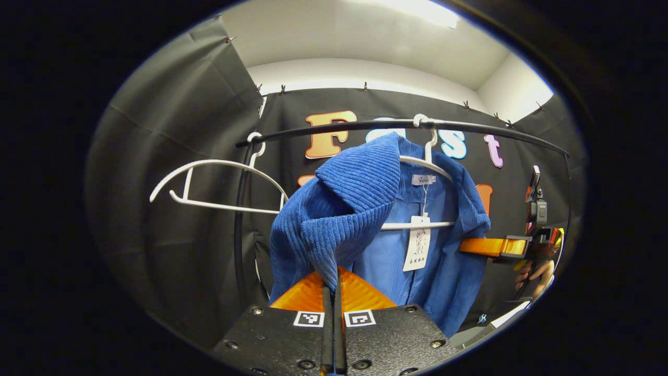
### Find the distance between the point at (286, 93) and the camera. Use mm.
943 millimeters

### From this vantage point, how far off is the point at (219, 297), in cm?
48.1 centimeters

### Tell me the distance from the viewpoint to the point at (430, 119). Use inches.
8.4 inches

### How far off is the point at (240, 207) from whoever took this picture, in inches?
11.9 inches

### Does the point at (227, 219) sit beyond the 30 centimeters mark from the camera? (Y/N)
Y

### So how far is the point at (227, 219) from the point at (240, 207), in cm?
48.1 centimeters

